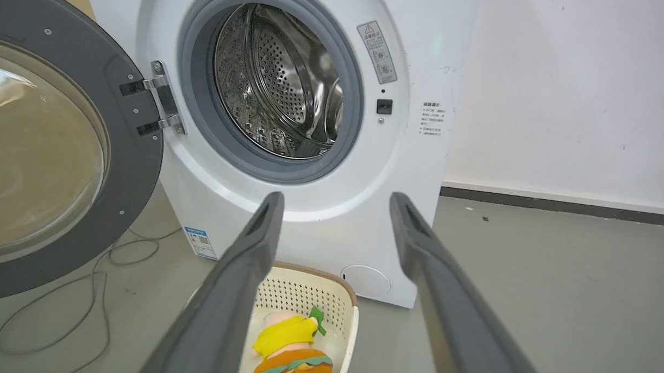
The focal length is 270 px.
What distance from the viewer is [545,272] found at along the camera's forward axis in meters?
0.700

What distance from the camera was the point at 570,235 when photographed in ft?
2.645

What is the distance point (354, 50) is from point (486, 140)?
0.666 m

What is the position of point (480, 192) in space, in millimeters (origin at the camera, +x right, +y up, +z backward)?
(524, -22, -938)

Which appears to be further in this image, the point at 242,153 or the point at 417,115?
the point at 242,153

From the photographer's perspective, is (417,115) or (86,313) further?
(86,313)

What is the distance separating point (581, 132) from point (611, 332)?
532 mm

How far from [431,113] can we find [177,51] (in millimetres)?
428

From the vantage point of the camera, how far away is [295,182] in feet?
1.716

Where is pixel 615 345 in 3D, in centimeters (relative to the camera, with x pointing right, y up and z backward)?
(60.7, -34.1, -52.8)

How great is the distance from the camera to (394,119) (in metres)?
0.398

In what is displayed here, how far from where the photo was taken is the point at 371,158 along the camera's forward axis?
44.5 cm

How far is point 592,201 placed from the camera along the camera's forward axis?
839 mm

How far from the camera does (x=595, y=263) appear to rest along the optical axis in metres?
0.714

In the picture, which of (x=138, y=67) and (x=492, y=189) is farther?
(x=492, y=189)

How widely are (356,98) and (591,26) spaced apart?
27.68 inches

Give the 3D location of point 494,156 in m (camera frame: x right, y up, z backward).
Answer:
(0.528, 0.099, -0.859)

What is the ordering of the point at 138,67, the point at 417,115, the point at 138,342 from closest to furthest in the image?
the point at 417,115, the point at 138,67, the point at 138,342

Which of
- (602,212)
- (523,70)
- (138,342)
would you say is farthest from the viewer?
(602,212)

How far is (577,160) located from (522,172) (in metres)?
0.151

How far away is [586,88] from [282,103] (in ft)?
2.791

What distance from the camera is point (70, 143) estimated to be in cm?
37.8

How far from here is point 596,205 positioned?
84.1 cm
